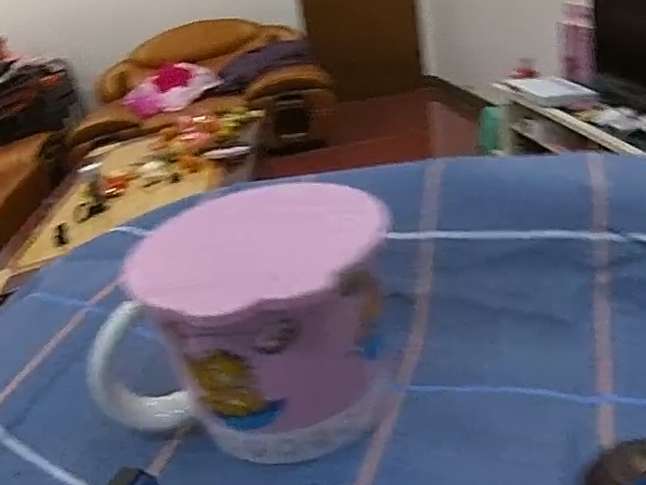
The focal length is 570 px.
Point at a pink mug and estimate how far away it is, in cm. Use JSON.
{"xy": [259, 286], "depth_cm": 17.6}
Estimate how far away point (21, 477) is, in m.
0.199
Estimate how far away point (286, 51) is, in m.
3.199
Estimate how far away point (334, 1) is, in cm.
371.3
